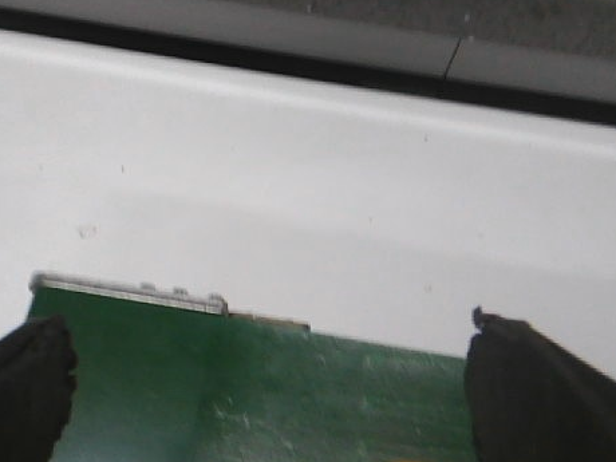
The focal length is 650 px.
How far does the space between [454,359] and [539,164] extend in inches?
6.55

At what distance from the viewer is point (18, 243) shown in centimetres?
32.9

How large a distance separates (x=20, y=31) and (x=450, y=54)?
0.252 metres

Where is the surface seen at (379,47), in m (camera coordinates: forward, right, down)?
(0.363, 0.039, -0.101)

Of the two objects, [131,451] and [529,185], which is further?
[529,185]

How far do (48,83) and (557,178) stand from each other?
0.292m

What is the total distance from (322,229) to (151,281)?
0.092m

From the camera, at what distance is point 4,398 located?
87mm

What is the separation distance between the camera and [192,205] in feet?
1.135

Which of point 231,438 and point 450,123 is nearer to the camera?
point 231,438

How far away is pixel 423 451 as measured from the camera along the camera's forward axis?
239mm

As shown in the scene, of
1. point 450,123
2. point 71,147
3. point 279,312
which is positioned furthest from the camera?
point 450,123

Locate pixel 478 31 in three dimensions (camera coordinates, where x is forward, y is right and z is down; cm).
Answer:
(32.8, 8.4, -9.9)

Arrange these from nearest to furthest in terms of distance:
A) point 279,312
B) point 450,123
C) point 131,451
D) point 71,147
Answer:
point 131,451
point 279,312
point 71,147
point 450,123

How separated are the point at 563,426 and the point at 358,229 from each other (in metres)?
0.261

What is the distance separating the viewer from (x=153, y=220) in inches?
13.42

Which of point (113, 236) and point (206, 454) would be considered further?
point (113, 236)

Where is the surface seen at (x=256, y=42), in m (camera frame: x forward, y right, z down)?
(0.376, -0.030, -0.109)

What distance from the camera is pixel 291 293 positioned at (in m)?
0.330

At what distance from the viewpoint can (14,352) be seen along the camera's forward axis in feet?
0.308

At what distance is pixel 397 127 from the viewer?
378mm

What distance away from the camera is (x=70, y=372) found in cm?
11.3

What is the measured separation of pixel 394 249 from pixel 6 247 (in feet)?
0.652
